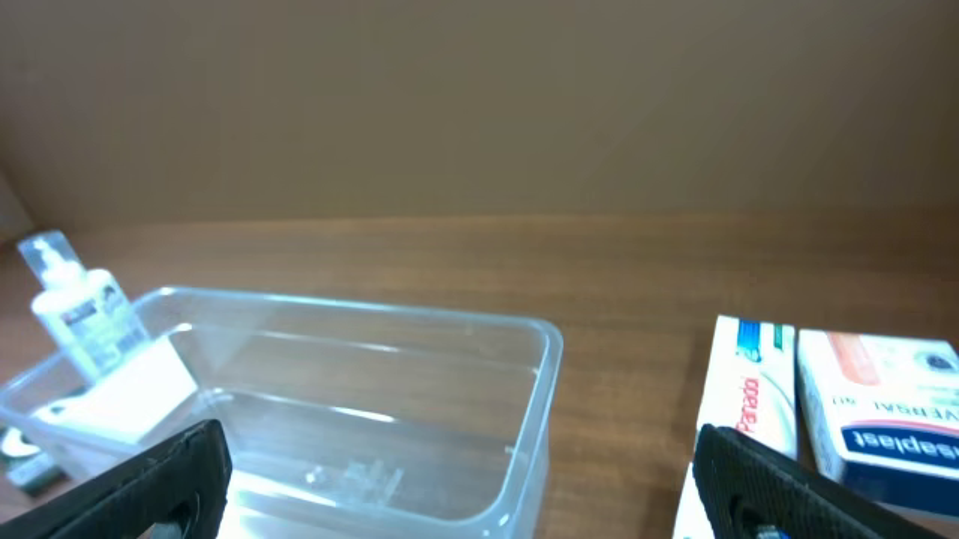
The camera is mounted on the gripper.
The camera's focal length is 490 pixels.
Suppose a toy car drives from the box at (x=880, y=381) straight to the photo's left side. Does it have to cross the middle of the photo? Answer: yes
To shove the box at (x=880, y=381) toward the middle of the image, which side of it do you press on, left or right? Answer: right
